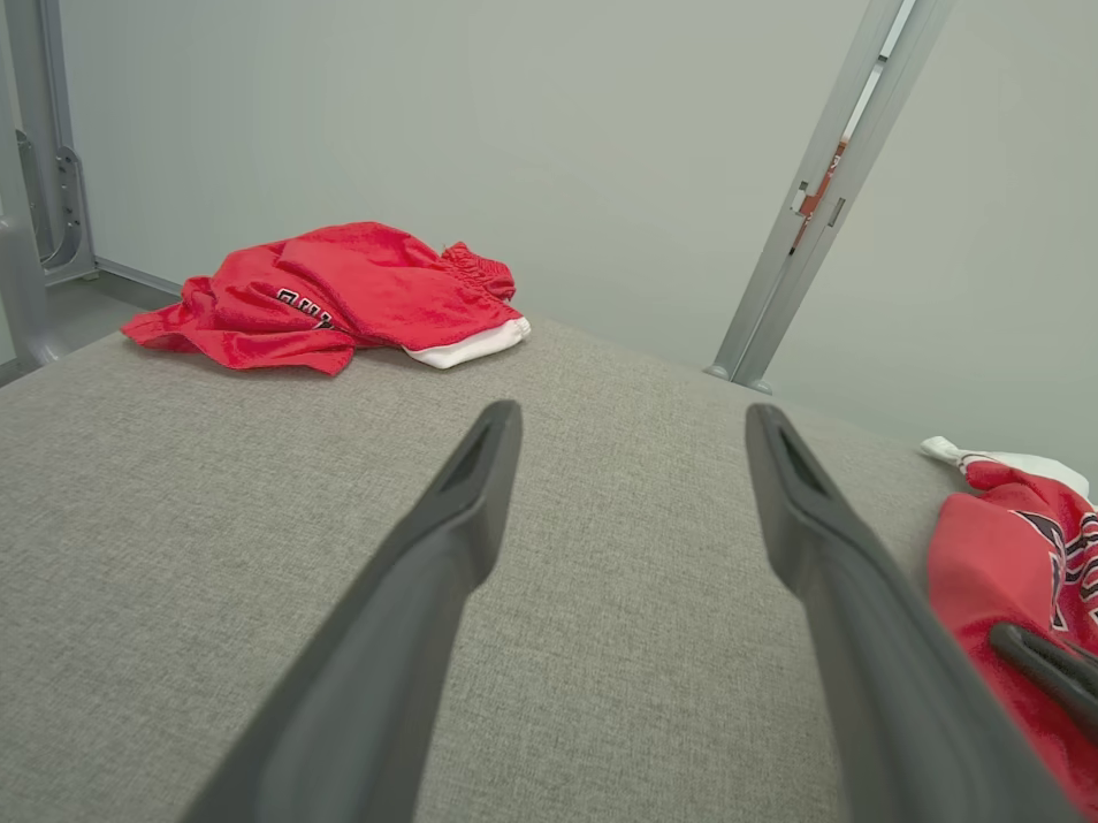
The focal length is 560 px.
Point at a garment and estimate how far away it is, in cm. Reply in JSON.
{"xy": [332, 291], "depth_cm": 32.9}
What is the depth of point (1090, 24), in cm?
54.9
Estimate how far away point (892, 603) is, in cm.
6.7
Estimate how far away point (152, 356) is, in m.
0.30
